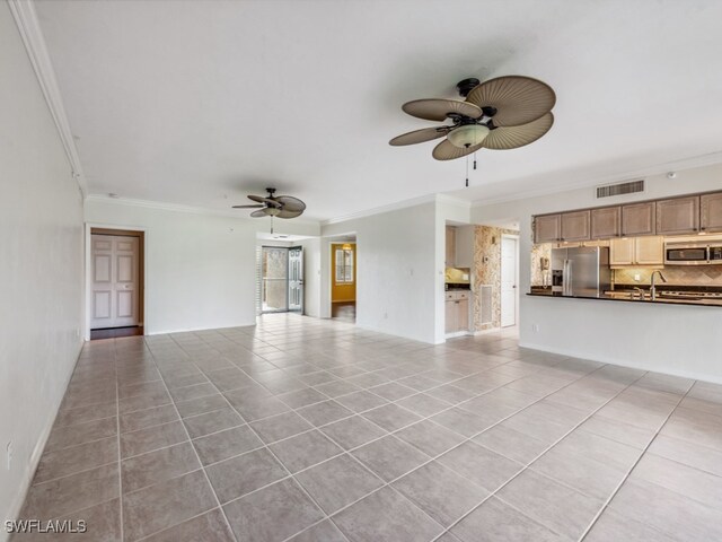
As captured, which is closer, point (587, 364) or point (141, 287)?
point (587, 364)

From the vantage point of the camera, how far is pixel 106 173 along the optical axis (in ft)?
15.4

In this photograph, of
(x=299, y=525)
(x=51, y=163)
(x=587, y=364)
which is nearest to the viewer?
(x=299, y=525)

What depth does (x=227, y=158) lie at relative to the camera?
13.3 ft

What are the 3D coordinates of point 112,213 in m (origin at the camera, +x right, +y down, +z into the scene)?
(-4.78, -1.09, 6.25)

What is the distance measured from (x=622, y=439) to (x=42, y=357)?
14.7ft

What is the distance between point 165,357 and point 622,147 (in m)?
6.60

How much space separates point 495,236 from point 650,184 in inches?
127

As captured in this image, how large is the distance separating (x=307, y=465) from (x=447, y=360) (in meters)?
3.09

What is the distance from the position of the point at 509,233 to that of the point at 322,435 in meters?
6.87

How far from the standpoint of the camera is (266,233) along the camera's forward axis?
841 centimetres

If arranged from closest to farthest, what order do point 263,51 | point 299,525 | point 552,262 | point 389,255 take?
1. point 299,525
2. point 263,51
3. point 552,262
4. point 389,255

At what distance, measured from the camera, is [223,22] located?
6.04 ft

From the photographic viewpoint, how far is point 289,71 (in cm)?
229

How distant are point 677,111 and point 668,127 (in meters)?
0.37

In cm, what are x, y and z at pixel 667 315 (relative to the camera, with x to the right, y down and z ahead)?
(399, 58, 423)

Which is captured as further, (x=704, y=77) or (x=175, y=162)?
(x=175, y=162)

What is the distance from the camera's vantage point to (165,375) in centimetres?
411

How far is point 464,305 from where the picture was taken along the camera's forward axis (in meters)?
6.93

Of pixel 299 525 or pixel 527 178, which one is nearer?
pixel 299 525

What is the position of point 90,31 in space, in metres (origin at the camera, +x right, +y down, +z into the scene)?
(-1.59, -1.41, 1.92)

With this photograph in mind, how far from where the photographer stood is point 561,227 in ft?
17.1

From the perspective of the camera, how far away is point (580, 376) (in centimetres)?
408
